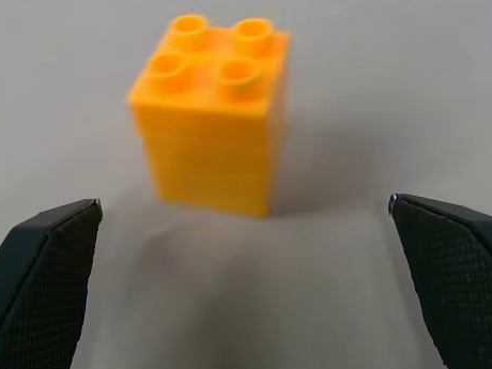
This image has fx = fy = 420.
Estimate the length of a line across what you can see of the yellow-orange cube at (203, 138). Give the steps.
Physical size ~ 4.5 cm
Opposite edges: (199, 204), (212, 25)
Size in the image = sqrt((212 - 199)**2 + (204 - 25)**2) = 179 px
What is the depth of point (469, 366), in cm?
7.0
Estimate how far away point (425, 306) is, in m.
0.083
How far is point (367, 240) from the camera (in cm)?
10.5
